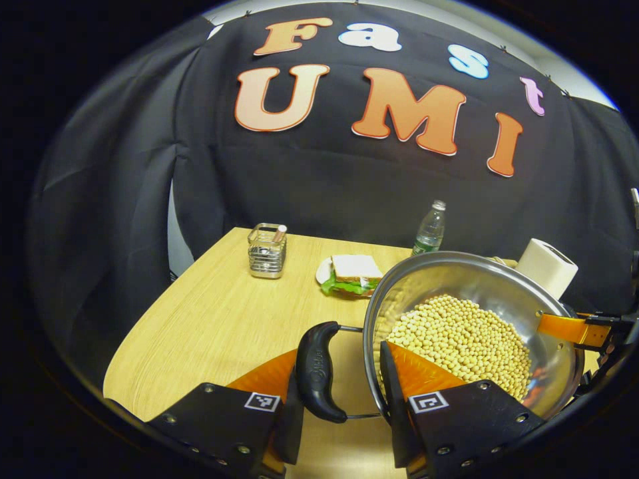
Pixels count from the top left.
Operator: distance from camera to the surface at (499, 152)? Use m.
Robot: 0.488 meters
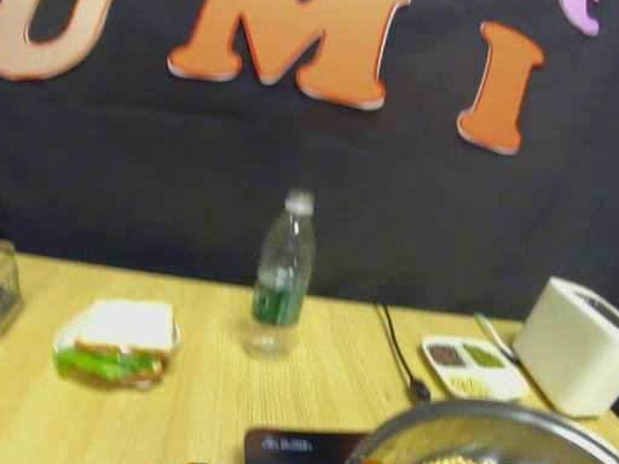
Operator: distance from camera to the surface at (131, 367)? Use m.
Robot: 0.345 meters
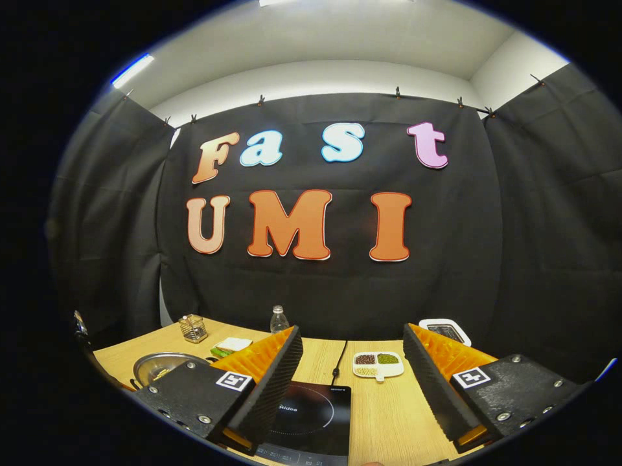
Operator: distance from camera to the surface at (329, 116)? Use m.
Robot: 0.868 meters
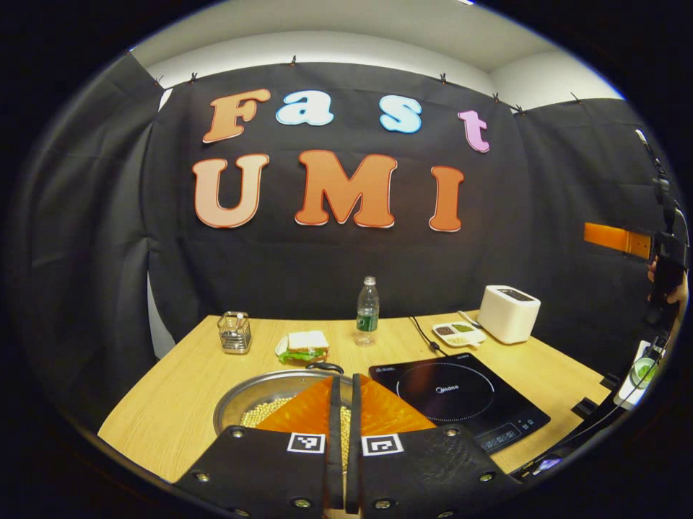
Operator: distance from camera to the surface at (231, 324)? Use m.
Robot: 0.530 meters
